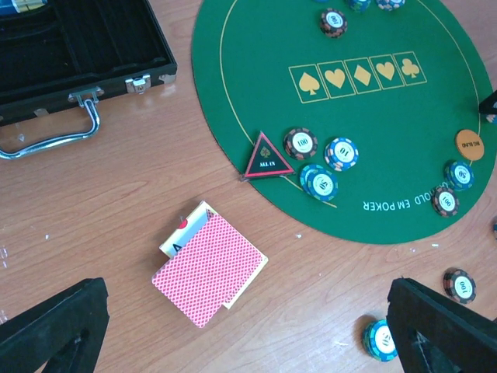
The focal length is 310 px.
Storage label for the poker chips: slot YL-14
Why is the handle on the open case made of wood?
It isn't wood; it looks like shiny metal.

Find the true width of the red-backed cards seen at (210, 269). Tell me briefly.
Around 8.8 centimeters, I'd say.

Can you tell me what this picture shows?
A gripper is over a wooden surface with playing cards, poker chips, a green poker mat and an open black case.

Given the orange disc seen at (469, 144) and the black red-edged triangle marker seen at (268, 160), return the one farther from the camera. Answer in a sentence.
The orange disc lies farther out.

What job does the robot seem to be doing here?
It seems to be handling a poker set, either setting it up or packing it away.

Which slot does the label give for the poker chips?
Slot YL-14

